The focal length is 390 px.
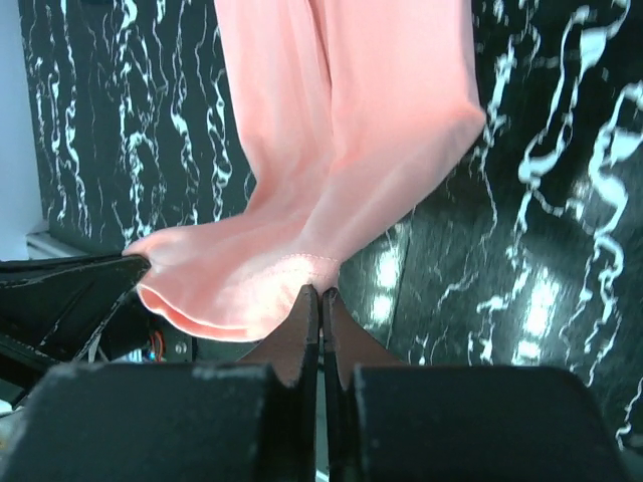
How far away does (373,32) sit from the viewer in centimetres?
28.1

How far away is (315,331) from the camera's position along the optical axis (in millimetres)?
101

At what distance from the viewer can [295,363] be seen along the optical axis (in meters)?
0.078

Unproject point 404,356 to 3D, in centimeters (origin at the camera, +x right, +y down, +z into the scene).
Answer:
(6.8, 9.7, 34.1)

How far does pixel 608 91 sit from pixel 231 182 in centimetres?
31.4

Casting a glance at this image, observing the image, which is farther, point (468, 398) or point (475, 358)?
point (475, 358)

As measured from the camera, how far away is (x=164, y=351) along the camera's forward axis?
1.682 ft

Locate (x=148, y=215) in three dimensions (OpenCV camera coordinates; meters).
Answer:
(-0.217, -0.037, 0.479)

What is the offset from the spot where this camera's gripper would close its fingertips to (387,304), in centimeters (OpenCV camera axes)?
(5.5, 3.2, 19.0)

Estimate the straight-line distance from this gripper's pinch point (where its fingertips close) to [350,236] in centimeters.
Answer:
8.4

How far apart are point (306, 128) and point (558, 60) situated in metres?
0.182

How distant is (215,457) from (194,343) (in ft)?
1.601

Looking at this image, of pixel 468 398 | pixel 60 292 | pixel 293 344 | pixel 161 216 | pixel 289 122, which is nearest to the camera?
pixel 468 398

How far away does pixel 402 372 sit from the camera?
0.034 metres

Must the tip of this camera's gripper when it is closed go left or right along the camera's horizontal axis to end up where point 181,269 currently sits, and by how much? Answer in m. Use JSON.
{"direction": "left", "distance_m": 0.095}

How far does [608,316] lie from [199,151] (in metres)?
0.384

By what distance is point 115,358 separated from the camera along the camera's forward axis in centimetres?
47.5

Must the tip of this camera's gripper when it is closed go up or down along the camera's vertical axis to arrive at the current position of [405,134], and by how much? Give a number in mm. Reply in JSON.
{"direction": "up", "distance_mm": 98}

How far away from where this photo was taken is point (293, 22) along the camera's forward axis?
309mm

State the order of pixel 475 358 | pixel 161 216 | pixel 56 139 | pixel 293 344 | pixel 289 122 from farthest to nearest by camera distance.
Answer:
pixel 56 139, pixel 161 216, pixel 289 122, pixel 475 358, pixel 293 344

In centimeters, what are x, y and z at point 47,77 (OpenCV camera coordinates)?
(-37.7, -22.7, 52.8)

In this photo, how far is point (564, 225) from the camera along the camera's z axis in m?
0.259

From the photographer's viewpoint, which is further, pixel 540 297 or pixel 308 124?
pixel 308 124

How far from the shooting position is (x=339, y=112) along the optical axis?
1.004 feet

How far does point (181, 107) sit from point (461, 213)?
1.004ft

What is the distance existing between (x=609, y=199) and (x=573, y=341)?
10.0cm

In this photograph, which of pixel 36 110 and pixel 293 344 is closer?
pixel 293 344
